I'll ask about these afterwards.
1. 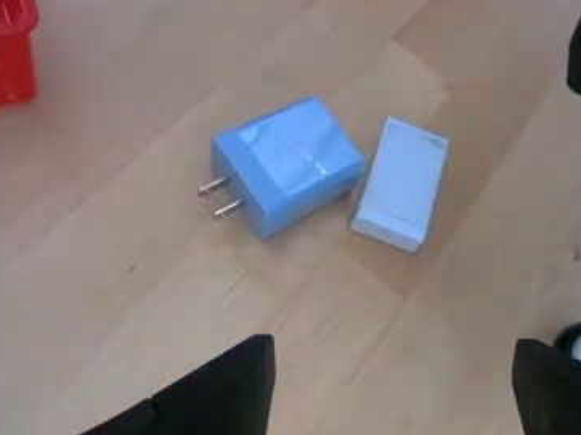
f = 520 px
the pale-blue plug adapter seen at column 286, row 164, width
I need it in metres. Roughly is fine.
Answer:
approximately 0.06 meters
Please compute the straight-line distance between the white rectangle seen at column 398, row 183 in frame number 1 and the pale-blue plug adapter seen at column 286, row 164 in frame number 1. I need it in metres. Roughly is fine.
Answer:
approximately 0.06 meters
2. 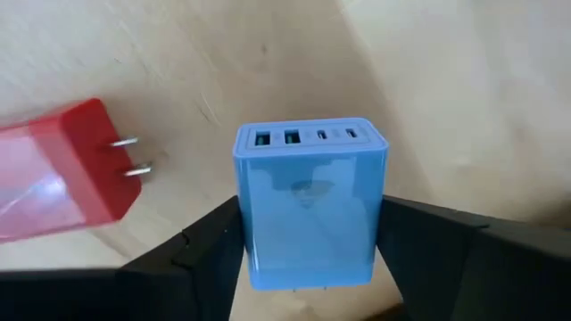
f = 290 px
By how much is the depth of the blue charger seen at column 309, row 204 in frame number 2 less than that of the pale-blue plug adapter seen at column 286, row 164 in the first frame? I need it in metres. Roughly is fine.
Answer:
0.14 meters
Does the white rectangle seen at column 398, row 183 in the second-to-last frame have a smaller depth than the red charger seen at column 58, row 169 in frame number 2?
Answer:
no
